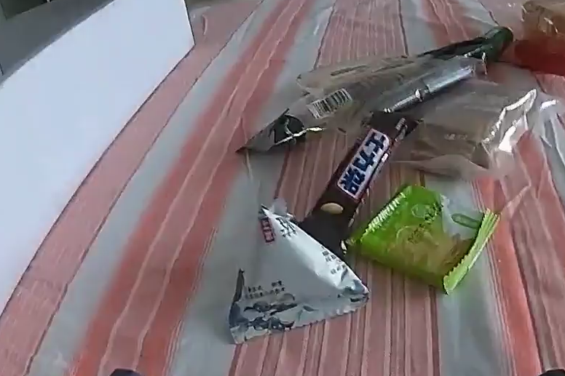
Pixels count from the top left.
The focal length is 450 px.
Input: Approaching the green packet seen at (422, 235) to sweep it apart from the white pyramid packet seen at (291, 286): come at it from the right or left, in camera terms?
Output: left
Input: Turned upside down by a half turn, would the image show the green packet seen at (422, 235) in its left half?
Output: yes
